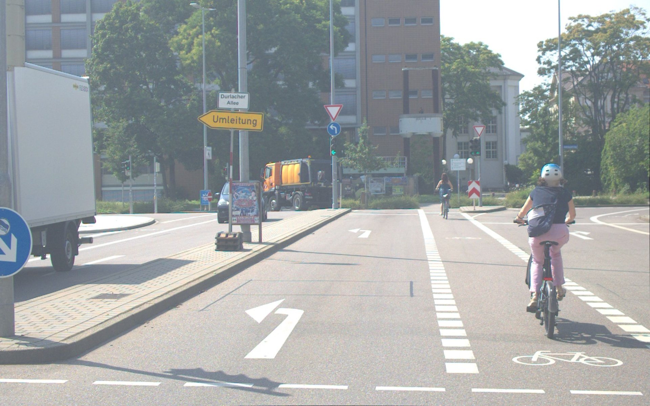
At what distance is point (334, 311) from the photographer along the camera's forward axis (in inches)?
518

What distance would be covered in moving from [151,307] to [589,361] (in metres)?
4.87

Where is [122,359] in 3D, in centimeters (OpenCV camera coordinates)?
(-167, 133, 968)

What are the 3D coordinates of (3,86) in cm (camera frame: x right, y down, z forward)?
(-460, -161, 1672)

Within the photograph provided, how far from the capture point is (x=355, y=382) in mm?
8703

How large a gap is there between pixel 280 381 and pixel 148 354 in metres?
1.63

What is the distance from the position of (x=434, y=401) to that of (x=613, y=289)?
341 inches

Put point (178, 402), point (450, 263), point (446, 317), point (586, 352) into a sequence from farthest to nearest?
point (450, 263) > point (446, 317) > point (586, 352) > point (178, 402)

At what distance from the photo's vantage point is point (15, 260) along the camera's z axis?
32.2 ft

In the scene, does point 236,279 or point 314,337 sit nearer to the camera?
point 314,337

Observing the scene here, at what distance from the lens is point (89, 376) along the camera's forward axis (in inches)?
348

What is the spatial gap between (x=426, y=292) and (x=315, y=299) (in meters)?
1.70

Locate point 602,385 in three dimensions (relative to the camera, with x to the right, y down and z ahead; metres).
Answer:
(2.07, 1.37, 8.58)

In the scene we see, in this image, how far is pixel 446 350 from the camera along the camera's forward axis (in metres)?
10.3

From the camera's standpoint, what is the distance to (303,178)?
6929cm

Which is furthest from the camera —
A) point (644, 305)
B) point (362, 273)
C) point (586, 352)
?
point (362, 273)

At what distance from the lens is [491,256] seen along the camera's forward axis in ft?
74.1

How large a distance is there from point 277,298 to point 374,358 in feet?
15.6

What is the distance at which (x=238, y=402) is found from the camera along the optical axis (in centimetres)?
793

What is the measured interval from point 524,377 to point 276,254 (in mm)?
13359

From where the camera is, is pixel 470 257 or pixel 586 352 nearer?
pixel 586 352

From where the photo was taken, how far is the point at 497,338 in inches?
431

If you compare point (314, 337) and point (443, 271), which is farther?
point (443, 271)
